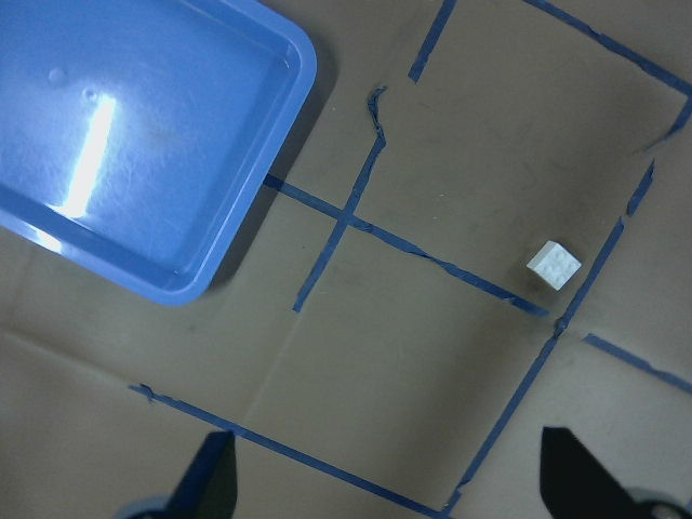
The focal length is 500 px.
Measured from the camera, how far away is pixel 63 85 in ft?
1.413

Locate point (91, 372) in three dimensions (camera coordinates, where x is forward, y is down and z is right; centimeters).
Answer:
(48.4, 11.3, -25.3)

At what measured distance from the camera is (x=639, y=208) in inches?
18.44

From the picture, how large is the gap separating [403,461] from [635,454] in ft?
0.798

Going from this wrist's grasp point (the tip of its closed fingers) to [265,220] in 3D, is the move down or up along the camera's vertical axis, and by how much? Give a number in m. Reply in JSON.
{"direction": "up", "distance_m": 0.093}

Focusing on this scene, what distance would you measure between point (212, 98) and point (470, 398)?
375 mm

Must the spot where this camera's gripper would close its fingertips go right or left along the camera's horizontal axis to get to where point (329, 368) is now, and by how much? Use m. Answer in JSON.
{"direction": "left", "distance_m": 0.034}

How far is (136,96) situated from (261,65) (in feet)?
0.367

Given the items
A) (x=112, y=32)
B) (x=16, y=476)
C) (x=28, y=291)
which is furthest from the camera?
(x=16, y=476)

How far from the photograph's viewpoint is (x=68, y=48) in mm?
425

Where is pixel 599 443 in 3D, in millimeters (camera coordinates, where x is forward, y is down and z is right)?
(516, 195, 256)

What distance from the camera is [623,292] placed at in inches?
19.06

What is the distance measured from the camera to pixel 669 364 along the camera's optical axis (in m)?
0.501

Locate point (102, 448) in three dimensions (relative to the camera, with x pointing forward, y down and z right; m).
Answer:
(0.499, 0.193, -0.251)

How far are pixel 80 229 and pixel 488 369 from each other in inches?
16.04

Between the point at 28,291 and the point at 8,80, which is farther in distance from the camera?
the point at 28,291

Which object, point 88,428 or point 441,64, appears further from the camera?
point 88,428

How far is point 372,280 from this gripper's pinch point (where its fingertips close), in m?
0.317

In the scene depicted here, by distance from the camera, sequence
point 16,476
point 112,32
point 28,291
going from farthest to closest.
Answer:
point 16,476
point 28,291
point 112,32

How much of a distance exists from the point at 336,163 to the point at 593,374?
0.329 metres

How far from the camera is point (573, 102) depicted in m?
0.448

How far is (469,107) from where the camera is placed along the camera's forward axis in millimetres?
446

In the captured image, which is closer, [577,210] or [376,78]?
[376,78]

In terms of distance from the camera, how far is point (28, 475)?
0.502 metres

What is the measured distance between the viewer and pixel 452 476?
51.8 centimetres

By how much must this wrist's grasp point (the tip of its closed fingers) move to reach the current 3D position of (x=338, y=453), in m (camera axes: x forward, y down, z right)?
(0.349, 0.141, -0.025)

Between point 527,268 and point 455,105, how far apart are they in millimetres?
167
